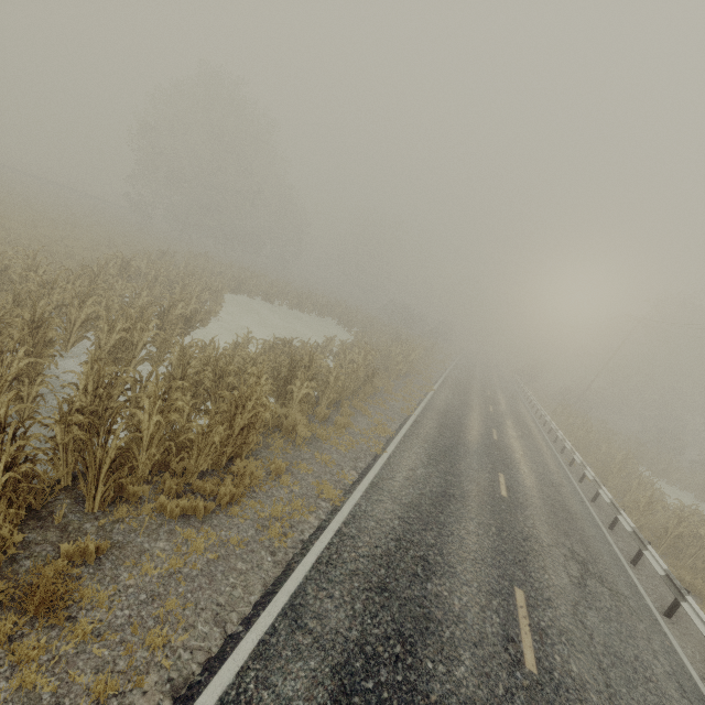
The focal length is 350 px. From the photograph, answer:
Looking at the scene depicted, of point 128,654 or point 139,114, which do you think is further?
point 139,114

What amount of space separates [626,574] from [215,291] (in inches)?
764

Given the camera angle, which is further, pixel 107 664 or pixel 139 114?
pixel 139 114

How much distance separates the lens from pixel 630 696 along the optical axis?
18.4ft

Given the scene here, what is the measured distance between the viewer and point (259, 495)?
6906mm

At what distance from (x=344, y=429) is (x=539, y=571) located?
595 cm

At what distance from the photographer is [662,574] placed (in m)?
9.00

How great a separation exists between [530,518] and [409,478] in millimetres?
3838

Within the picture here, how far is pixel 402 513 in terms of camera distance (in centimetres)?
786

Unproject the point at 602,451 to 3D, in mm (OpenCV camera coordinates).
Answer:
(15373, 6074, 21719)

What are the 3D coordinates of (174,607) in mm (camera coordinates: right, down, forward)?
(-2208, 3165, 4375)

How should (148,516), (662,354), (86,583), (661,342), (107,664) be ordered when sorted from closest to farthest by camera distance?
(107,664), (86,583), (148,516), (661,342), (662,354)

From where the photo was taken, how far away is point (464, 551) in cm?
739

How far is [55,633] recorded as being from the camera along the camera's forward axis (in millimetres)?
3699

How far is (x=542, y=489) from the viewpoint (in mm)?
12688

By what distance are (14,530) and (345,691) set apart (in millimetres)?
4233

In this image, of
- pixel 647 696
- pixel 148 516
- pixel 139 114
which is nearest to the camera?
pixel 148 516

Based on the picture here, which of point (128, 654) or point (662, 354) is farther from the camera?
point (662, 354)

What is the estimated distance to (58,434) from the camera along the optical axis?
213 inches

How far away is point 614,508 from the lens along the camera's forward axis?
485 inches

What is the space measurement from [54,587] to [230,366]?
223 inches
